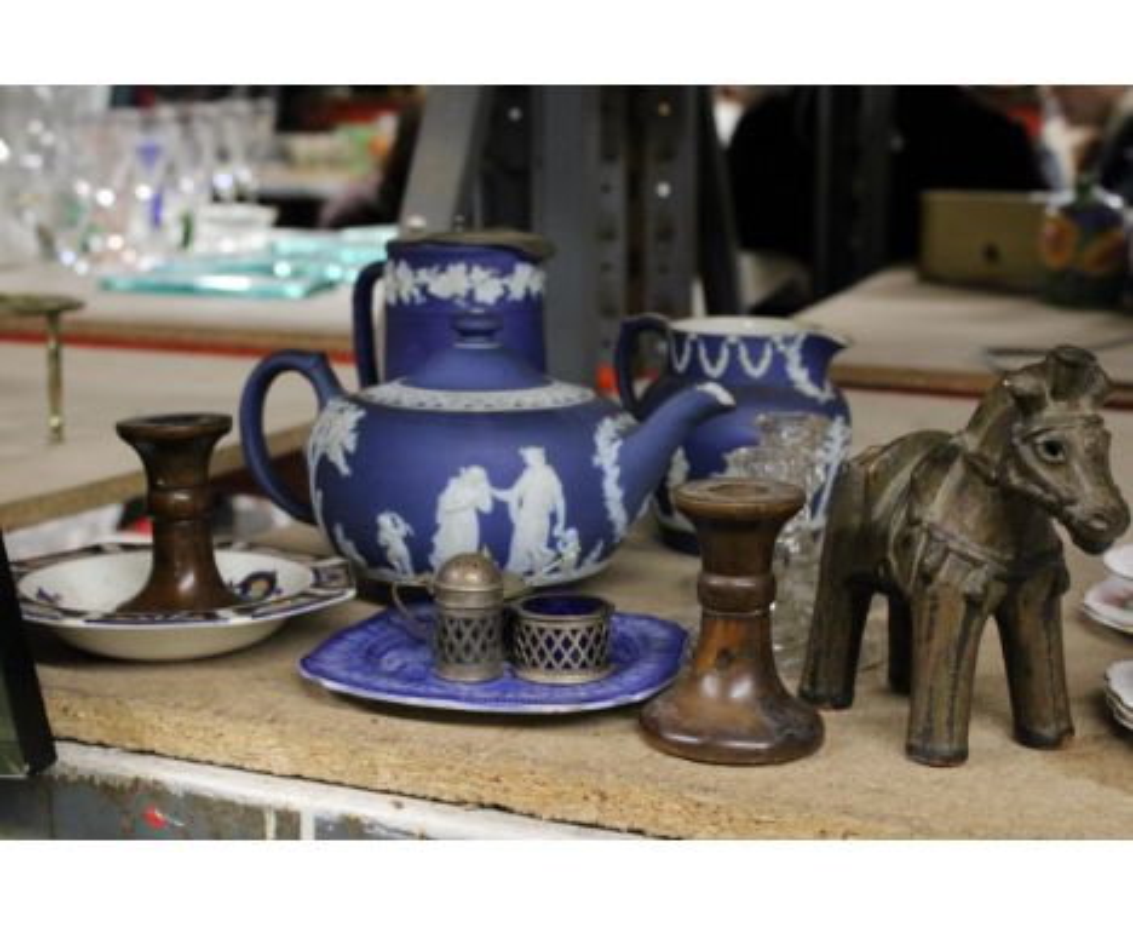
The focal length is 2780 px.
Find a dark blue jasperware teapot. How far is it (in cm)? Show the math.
Pixel: (473, 461)
Edges: (245, 451), (729, 408)
Size in pixels = sqrt((729 - 245)**2 + (451 - 408)**2) = 486 px
Physical size ~ 23.5 cm
Distance from the camera = focal length * physical size / size in pixels = 2780 * 23.5 / 486 = 134.4 cm
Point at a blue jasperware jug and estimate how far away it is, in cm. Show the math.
Pixel: (749, 381)
Edges: (640, 420), (848, 342)
Size in pixels = sqrt((848 - 640)**2 + (420 - 342)**2) = 222 px
Physical size ~ 11.9 cm
Distance from the camera = focal length * physical size / size in pixels = 2780 * 11.9 / 222 = 149.0 cm
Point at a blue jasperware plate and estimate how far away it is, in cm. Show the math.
Pixel: (415, 679)
Edges: (298, 664), (676, 669)
Size in pixels = sqrt((676 - 298)**2 + (669 - 664)**2) = 378 px
Physical size ~ 17.1 cm
Distance from the camera = focal length * physical size / size in pixels = 2780 * 17.1 / 378 = 125.8 cm
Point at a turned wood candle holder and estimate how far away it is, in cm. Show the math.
Pixel: (734, 635)
Edges: (732, 763), (739, 480)
Size in pixels = sqrt((739 - 732)**2 + (763 - 480)**2) = 283 px
Physical size ~ 12.1 cm
Distance from the camera = focal length * physical size / size in pixels = 2780 * 12.1 / 283 = 118.9 cm
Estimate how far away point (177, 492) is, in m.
1.33
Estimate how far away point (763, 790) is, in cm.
115.7
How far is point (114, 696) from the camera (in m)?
1.26
